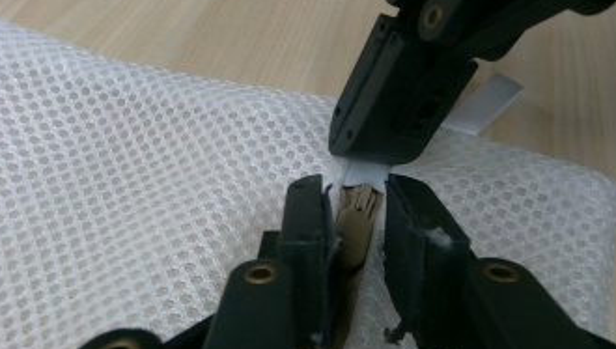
If you measured straight from the spot at pixel (139,68) to the spot at pixel (392,105) with a ruler, what would you get? Use a full sentence. As the crow flies, the spot at pixel (139,68) to the spot at pixel (392,105) is 94 mm.
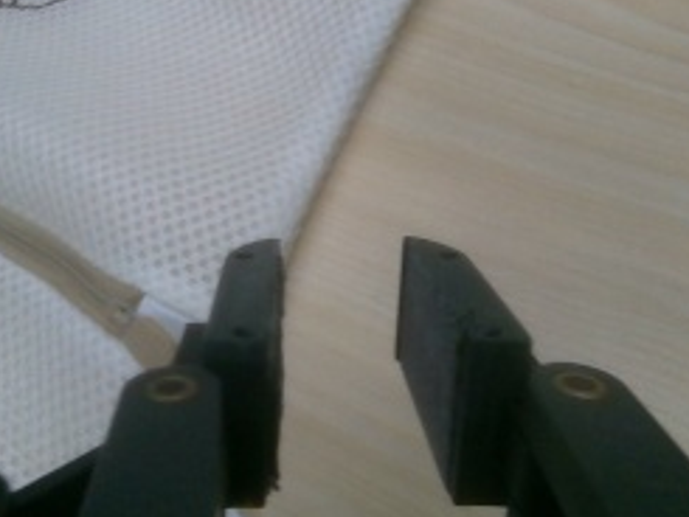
If you measured straight from the spot at pixel (400,453) to the spot at pixel (575,411) with a ruler, what would you get? Use a full sentence. As the crow flies, the spot at pixel (400,453) to the spot at pixel (575,411) is 91 mm.
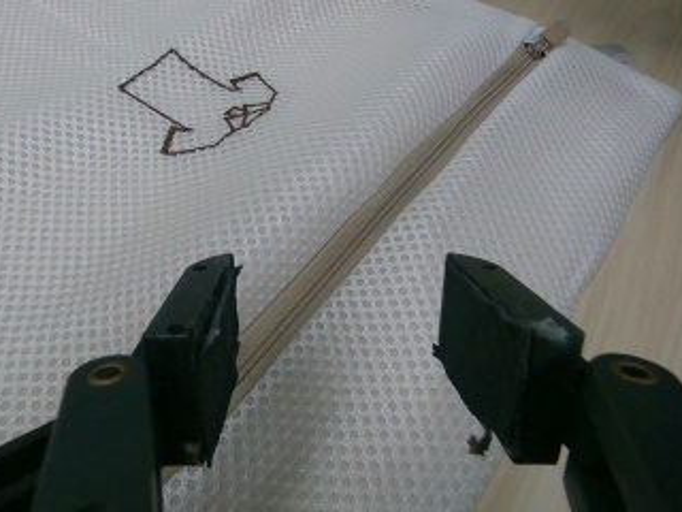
If you measured straight from the spot at pixel (533,201) to the spot at pixel (41,86) with a ruler, what would you get? Use a full sentence. As the crow flies, the spot at pixel (533,201) to the spot at pixel (41,86) is 216 mm.
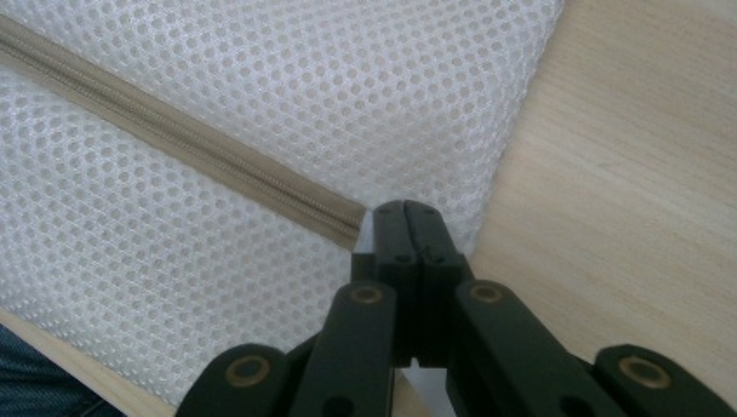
If you measured straight from the spot at pixel (148,120) to the spot at pixel (298,105) with a ruler, what would you get? Use a full sentence. As the crow flies, the spot at pixel (148,120) to the spot at pixel (298,105) is 55 mm.
